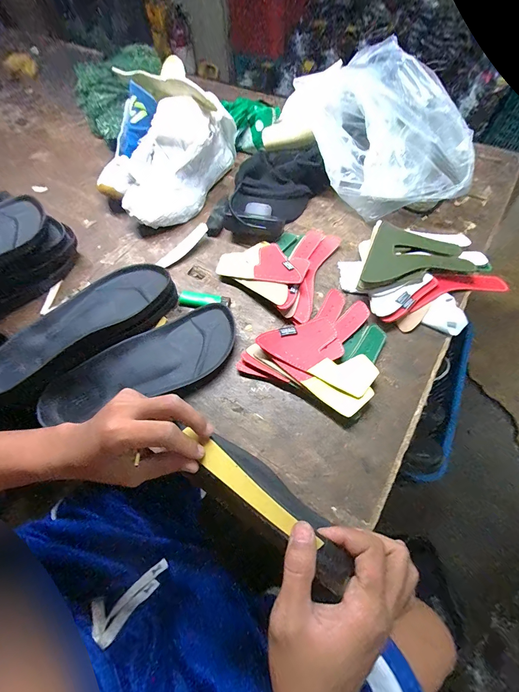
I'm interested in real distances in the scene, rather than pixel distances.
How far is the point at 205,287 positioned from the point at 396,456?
365 millimetres

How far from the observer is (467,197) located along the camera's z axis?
21.63 inches

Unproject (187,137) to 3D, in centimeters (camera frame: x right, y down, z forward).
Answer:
(-12.3, -35.5, 51.0)

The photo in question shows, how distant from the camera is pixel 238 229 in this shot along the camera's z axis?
521mm

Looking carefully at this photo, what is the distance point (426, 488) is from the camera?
3.180ft

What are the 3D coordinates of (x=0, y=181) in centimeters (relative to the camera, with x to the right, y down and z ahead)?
(-58.6, -37.3, 67.9)

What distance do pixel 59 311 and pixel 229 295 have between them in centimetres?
24.9

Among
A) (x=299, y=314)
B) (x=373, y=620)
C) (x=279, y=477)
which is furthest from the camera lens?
(x=299, y=314)

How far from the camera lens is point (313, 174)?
55.1cm

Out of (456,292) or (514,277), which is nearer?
(456,292)

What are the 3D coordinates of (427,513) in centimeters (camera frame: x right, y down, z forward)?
(52.9, 52.9, 94.7)

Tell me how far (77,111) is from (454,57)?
1.746 metres

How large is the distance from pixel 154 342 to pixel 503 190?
26.04 inches

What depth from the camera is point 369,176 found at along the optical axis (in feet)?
1.570

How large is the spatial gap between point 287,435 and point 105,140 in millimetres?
752

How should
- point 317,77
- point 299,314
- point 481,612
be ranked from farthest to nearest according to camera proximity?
1. point 481,612
2. point 317,77
3. point 299,314

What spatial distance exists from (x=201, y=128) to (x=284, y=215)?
199 mm

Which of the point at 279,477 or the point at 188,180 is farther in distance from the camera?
the point at 188,180

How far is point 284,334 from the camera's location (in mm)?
406

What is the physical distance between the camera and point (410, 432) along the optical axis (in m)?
0.364

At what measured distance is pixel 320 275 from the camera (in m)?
0.489

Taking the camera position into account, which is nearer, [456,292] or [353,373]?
[353,373]

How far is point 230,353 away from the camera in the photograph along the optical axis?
420 millimetres
